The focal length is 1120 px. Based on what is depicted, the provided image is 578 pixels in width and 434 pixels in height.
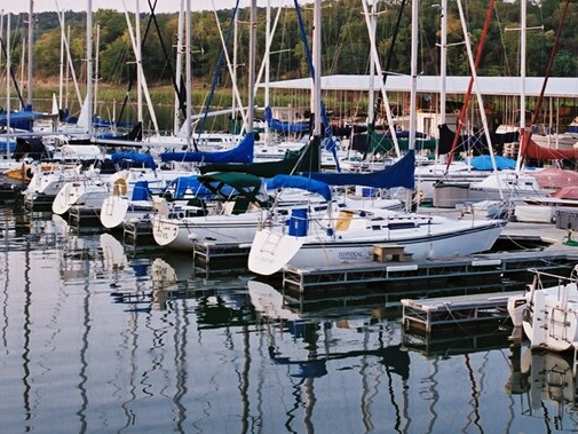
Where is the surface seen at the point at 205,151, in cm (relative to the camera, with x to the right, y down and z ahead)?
(-302, -236, 4034)

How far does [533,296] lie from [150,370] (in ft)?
22.3

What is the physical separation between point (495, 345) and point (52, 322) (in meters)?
8.54

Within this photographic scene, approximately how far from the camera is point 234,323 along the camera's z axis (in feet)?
73.8

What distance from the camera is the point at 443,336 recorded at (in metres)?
21.1

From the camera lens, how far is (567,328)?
18.9 meters

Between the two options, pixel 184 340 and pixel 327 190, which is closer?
pixel 184 340

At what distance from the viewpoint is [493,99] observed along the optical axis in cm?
6593

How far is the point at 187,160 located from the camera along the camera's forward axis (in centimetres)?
3531

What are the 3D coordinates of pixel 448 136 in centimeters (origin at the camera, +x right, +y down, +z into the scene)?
(588, -297, 4124)

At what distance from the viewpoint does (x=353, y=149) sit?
47.4m

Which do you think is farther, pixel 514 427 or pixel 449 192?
pixel 449 192

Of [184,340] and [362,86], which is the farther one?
[362,86]

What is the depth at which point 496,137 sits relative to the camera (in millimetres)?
45921

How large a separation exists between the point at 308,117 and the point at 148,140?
1113cm

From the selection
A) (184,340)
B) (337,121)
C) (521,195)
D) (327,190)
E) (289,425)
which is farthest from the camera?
(337,121)

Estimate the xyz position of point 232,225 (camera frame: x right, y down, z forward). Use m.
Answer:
(-1.44, 0.20, 28.85)

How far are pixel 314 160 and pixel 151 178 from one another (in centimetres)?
686

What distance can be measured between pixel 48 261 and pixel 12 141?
76.6 ft

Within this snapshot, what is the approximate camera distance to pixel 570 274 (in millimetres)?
26479

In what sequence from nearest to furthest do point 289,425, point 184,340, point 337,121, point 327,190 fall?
point 289,425, point 184,340, point 327,190, point 337,121

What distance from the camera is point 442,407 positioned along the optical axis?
16965mm

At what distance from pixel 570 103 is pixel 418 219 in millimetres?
39309
